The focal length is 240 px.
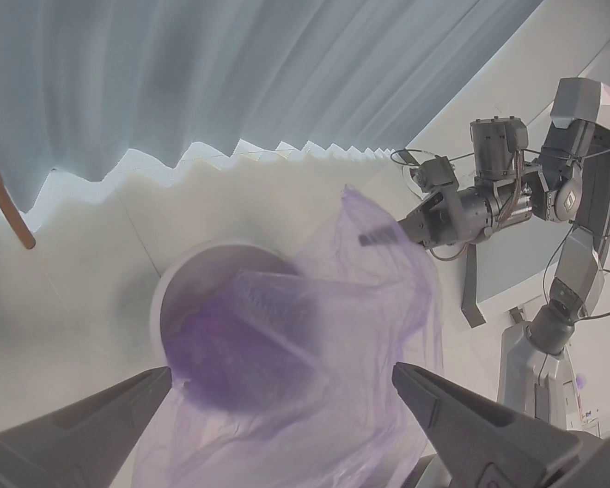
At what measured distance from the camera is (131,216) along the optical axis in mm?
468

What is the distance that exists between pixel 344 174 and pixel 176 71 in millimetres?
923

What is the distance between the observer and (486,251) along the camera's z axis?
156.2cm

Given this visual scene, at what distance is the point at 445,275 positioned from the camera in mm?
1261

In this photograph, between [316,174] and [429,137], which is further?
[429,137]

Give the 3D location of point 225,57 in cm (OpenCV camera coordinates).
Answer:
(-18.2, -46.0, 47.4)

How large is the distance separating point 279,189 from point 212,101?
367mm

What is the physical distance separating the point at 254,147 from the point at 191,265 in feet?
2.407

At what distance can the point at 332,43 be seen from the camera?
579 mm

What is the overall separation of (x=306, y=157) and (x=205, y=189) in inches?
22.46

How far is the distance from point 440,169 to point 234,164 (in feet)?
2.253

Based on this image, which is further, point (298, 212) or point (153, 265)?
point (298, 212)

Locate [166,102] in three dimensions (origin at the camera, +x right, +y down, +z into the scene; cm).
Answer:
(-29.8, -32.0, 43.2)

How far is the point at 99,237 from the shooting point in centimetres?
40.0

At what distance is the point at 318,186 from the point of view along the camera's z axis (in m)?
0.989

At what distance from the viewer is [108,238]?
41.3 centimetres

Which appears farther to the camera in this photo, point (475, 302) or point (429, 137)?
point (429, 137)

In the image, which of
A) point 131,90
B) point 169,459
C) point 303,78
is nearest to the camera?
point 169,459

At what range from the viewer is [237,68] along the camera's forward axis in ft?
1.716

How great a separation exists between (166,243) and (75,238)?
206 millimetres

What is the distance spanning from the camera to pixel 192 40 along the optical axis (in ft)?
1.111

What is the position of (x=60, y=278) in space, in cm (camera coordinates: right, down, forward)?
(-46.3, 6.4, 31.3)

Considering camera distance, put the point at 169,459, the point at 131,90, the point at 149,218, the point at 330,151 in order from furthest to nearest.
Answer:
the point at 330,151
the point at 149,218
the point at 131,90
the point at 169,459
